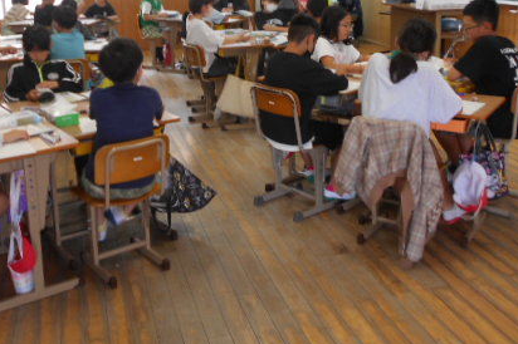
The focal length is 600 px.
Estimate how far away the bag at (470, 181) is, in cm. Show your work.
Edges: (470, 159), (471, 212)
Real size ≈ 25.7 cm
Size in the image = √((471 − 470)² + (212 − 159)²) = 53 px
Depth = focal length × real size / size in the image = 600 × 25.7 / 53 = 290.9 cm
